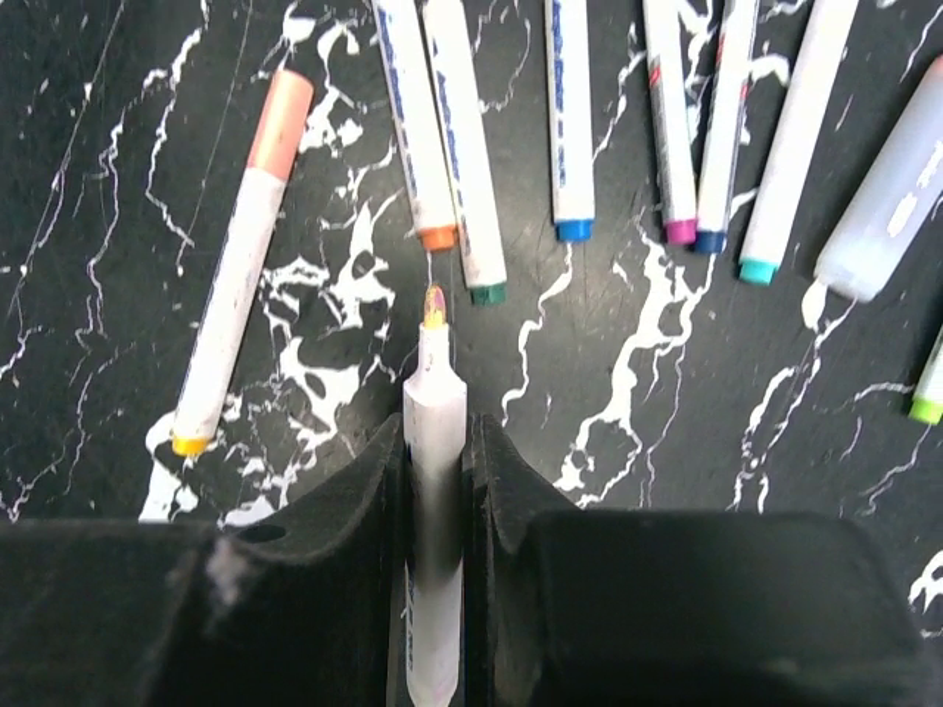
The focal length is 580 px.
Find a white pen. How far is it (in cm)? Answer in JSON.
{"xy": [758, 264], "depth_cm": 19.0}
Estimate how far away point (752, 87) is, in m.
0.190
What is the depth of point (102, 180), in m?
0.178
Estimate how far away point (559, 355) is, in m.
0.198
